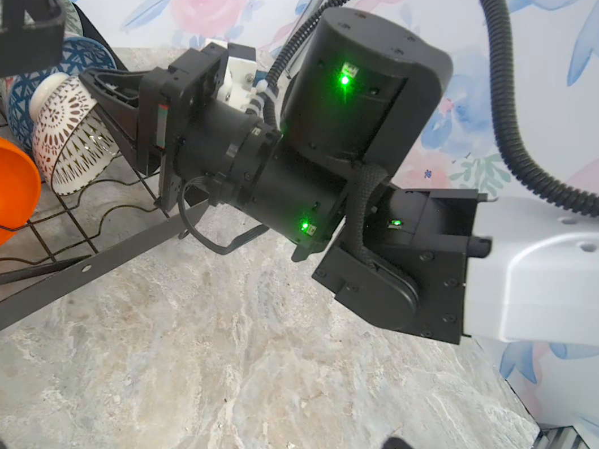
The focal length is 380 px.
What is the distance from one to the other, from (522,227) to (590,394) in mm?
556

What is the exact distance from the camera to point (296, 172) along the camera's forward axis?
9.25 inches

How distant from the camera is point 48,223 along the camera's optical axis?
299 millimetres

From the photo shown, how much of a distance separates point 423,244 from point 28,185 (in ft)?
0.934

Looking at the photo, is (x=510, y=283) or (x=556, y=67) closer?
(x=510, y=283)

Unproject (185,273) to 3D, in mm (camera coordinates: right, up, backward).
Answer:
(-122, -50, -388)

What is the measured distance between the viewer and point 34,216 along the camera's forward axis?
11.58 inches

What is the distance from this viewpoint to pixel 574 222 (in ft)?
0.699

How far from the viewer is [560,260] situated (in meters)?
0.205

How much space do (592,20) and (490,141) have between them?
6.06 inches

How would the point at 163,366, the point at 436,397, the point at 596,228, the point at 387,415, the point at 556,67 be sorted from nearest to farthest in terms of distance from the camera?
the point at 596,228, the point at 163,366, the point at 387,415, the point at 436,397, the point at 556,67

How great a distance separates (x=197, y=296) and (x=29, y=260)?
0.168m

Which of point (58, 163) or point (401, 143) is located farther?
point (58, 163)

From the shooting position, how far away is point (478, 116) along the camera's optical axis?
0.654 m

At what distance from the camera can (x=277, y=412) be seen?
37.5cm

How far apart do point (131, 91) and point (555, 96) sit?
0.550 metres

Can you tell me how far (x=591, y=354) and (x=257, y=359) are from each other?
490 mm

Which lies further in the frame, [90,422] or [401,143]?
[90,422]

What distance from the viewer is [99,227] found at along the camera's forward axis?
12.99 inches

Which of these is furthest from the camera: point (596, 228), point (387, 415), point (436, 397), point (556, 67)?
point (556, 67)

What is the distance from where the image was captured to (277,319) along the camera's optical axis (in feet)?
1.421

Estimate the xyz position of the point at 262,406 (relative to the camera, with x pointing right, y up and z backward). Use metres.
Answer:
(-0.038, -0.166, -0.367)

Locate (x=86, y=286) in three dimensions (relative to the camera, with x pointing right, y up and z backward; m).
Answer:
(-0.196, -0.054, -0.313)
